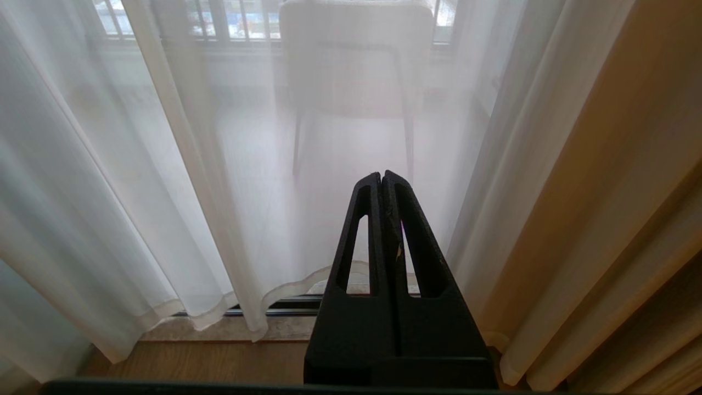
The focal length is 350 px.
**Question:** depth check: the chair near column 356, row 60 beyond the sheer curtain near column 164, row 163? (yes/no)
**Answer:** No

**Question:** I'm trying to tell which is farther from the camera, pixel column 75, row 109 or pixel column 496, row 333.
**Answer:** pixel column 496, row 333

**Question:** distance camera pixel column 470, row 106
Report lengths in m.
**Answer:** 0.693

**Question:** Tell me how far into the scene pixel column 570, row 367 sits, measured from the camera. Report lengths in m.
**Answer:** 0.881

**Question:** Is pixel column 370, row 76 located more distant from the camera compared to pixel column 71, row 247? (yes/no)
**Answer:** No

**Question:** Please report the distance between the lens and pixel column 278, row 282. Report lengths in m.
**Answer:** 1.054

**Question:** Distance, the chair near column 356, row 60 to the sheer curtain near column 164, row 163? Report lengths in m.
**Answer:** 0.454

